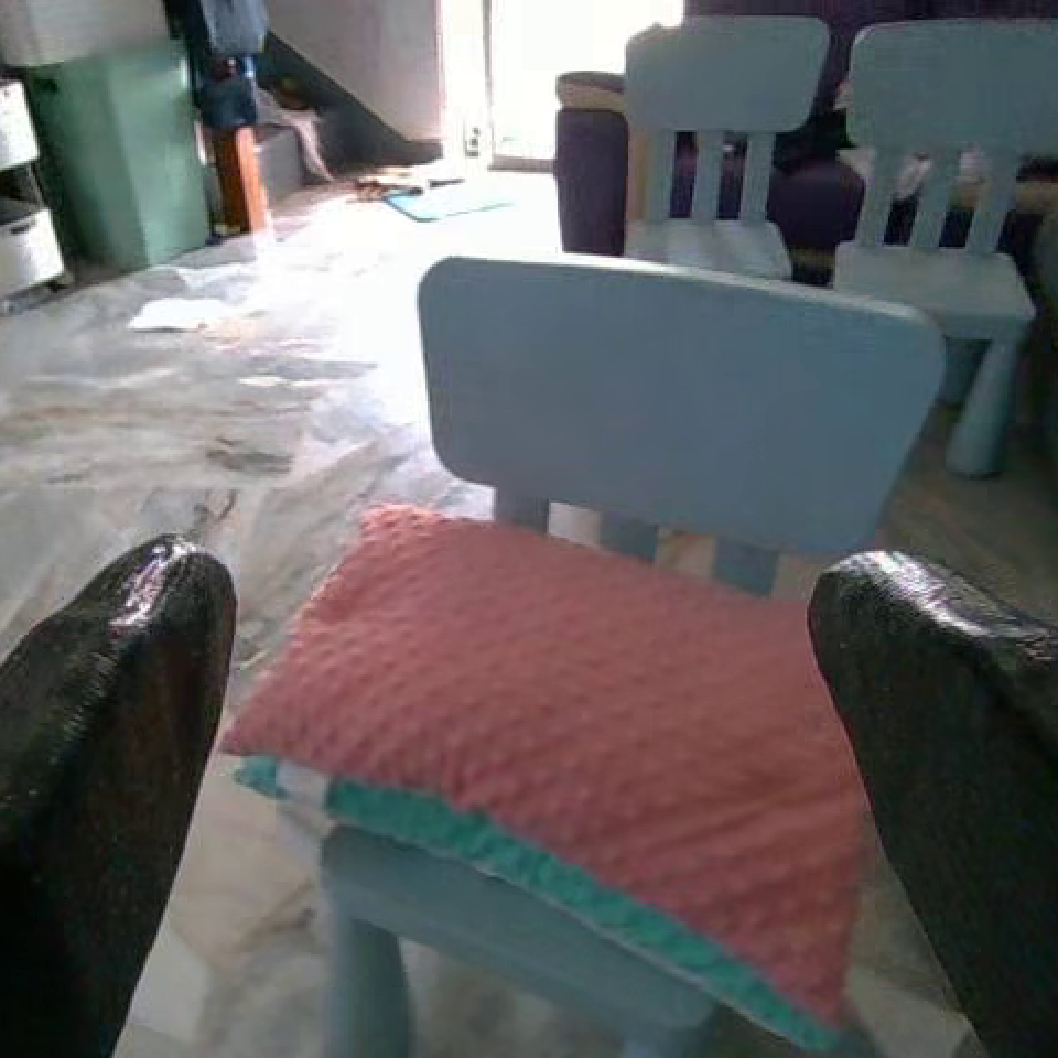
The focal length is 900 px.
<question>For a two-finger grasp, how wide is the pillow at column 585, row 730?
(A) 16.9 cm
(B) 24.2 cm
(C) 8.2 cm
(D) 11.8 cm</question>
<answer>B</answer>
<question>Looking at this photo, what's the depth of the pillow at column 585, row 730?
(A) 254.8 cm
(B) 117.8 cm
(C) 54.5 cm</question>
<answer>C</answer>
<question>wondering how long the pillow at column 585, row 730 is
(A) 41.2 cm
(B) 18.1 cm
(C) 27.3 cm</question>
<answer>A</answer>
